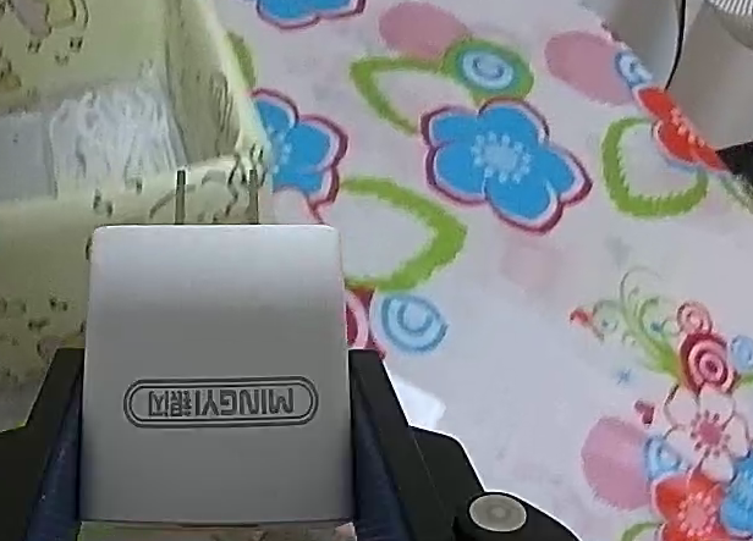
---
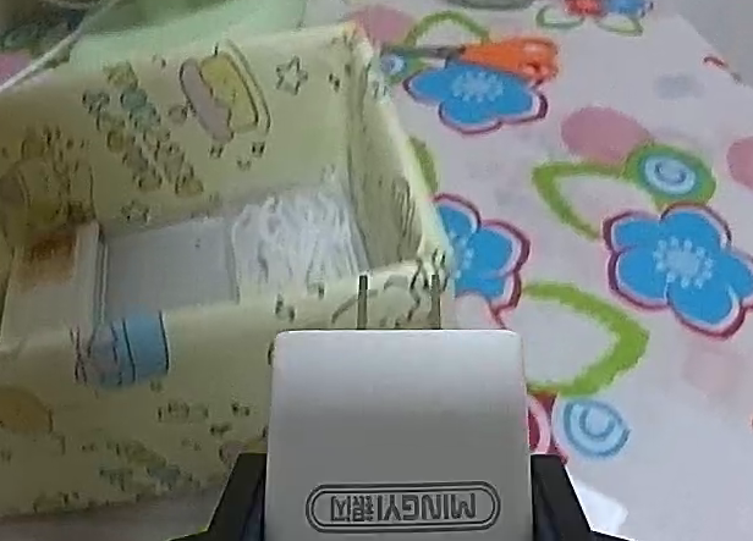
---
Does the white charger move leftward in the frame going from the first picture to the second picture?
no
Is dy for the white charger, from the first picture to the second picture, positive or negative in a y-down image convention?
positive
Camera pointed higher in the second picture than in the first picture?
yes
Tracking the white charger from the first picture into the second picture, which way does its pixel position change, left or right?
right
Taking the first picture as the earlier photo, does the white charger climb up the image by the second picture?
no
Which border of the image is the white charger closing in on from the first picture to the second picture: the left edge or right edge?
right edge
